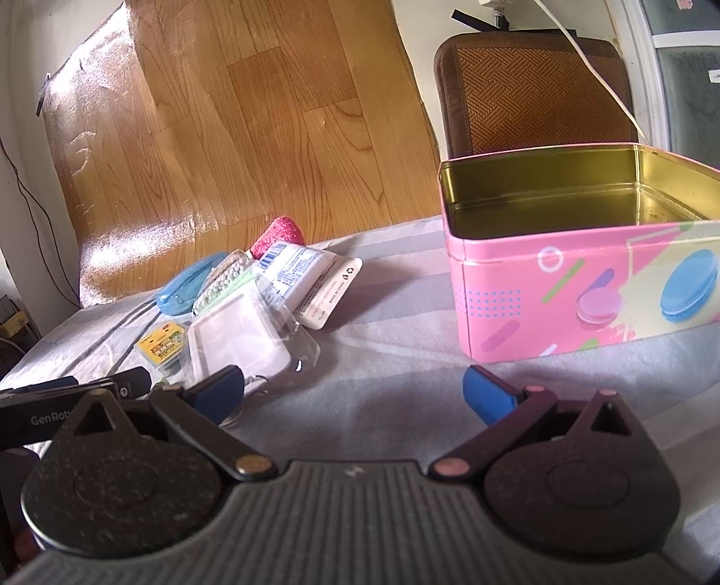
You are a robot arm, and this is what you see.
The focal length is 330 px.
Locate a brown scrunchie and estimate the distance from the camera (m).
I don't see a brown scrunchie.
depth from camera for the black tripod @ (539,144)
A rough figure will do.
I can't see the black tripod here.
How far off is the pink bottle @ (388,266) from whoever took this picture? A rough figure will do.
I don't see a pink bottle.
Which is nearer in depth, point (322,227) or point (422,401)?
Point (422,401).
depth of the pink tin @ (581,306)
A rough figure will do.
Roughly 0.14 meters.
